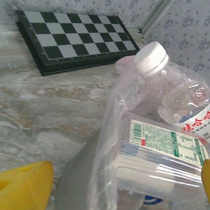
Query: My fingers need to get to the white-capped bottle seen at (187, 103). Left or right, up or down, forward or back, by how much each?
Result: 6.0cm right, 0.2cm up, 8.3cm forward
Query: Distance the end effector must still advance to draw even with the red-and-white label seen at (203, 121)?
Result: ~8.1cm
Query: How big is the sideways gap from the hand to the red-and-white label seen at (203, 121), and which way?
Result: 7.8cm right
